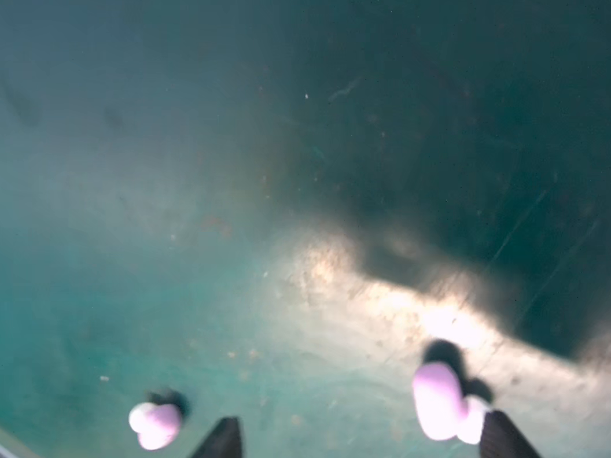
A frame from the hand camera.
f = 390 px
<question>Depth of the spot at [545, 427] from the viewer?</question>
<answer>Approximately 11.5 centimeters.</answer>
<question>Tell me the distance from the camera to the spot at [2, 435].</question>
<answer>Depth: 30.5 centimeters.</answer>
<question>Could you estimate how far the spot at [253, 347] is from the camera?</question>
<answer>Close to 16.6 centimeters.</answer>
